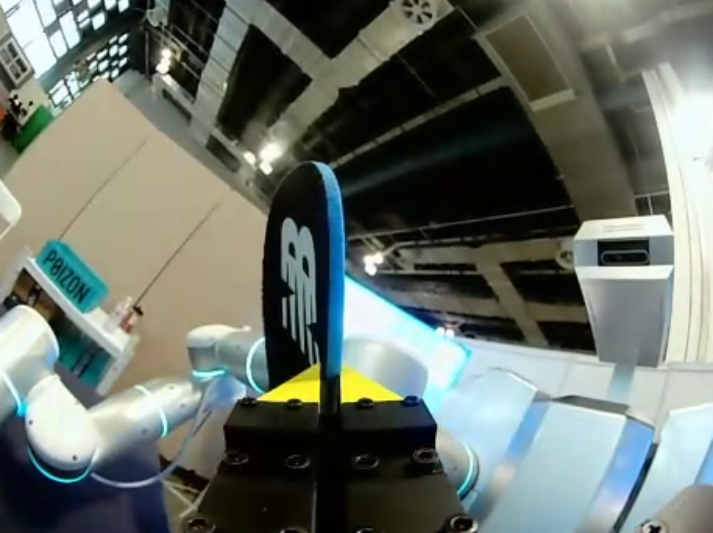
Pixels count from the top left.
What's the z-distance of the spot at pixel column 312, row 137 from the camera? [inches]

About 245.0 inches

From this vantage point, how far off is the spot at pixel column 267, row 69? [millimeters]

About 5331 millimeters

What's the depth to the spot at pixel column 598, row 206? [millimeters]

About 4112 millimeters

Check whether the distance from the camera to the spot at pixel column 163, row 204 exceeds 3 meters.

No

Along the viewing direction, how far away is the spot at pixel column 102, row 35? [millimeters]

About 4406 millimeters

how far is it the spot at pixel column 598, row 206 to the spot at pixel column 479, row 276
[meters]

About 2.985 meters

